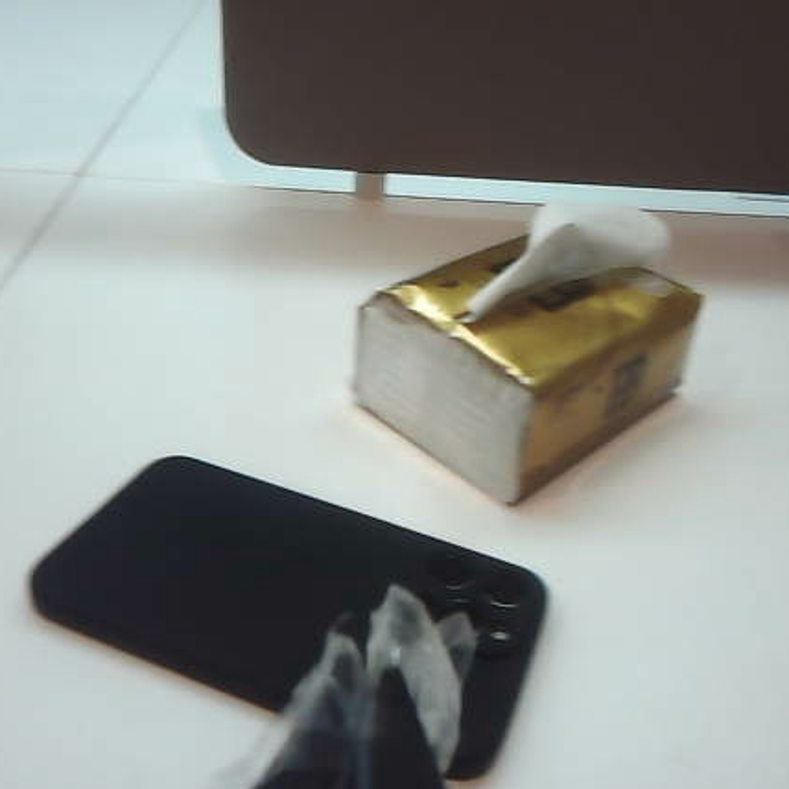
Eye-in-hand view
How far away is the black phone at (216, 574) from the hand's fingertips? Use inches. Tell me briefly.
Looks like 7.8 inches.

How far away is the gold tissue box at (515, 391) from the hand's fingertips? Use inches. Tell me briefly.
Looks like 8.8 inches.

